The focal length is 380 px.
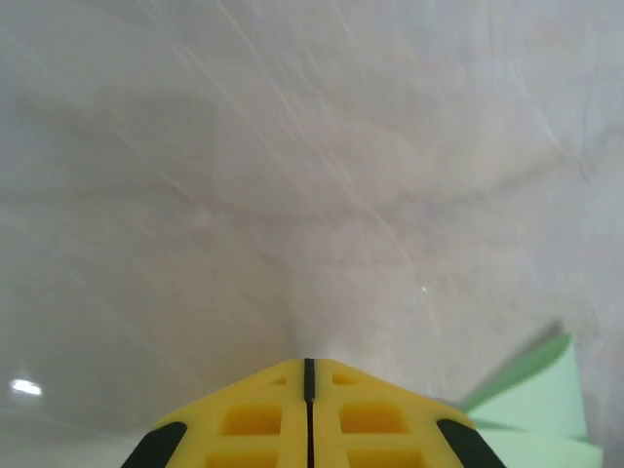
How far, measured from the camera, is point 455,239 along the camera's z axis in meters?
0.110

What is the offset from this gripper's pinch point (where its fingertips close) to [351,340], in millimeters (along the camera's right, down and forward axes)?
(11, -6, 12)

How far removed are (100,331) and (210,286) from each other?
0.024 metres

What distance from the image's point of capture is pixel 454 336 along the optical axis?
4.70 inches

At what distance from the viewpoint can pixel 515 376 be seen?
136 mm

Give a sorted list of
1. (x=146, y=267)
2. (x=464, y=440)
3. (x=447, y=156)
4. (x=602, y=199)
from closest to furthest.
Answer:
1. (x=464, y=440)
2. (x=146, y=267)
3. (x=447, y=156)
4. (x=602, y=199)

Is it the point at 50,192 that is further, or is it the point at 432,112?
the point at 432,112

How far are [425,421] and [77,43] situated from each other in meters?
0.088

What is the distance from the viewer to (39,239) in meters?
0.071

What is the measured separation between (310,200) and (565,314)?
0.112 meters

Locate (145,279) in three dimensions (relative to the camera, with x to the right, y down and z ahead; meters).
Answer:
(-0.034, 0.009, 0.080)

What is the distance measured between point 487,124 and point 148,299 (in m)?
0.098

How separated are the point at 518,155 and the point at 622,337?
10.6 centimetres

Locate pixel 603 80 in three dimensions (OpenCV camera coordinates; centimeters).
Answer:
(9.3, -4.9, 11.9)

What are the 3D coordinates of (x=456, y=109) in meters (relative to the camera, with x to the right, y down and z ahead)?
(0.040, -0.033, 0.101)

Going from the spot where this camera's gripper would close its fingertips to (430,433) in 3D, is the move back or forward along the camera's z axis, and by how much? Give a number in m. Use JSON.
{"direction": "back", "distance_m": 0.034}

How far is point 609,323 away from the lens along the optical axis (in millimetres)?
152

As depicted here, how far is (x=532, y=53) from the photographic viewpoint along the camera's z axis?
0.348 ft

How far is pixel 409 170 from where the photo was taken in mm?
99

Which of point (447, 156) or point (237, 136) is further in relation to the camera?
point (447, 156)

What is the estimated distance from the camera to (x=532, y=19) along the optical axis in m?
0.103

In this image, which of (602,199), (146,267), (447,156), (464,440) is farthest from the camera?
(602,199)

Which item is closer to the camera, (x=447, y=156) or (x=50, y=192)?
(x=50, y=192)

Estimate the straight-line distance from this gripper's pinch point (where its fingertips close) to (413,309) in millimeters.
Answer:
37

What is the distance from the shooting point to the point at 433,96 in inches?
3.82

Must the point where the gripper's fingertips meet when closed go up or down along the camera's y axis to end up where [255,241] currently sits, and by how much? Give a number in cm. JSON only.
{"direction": "up", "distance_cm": 3.4}
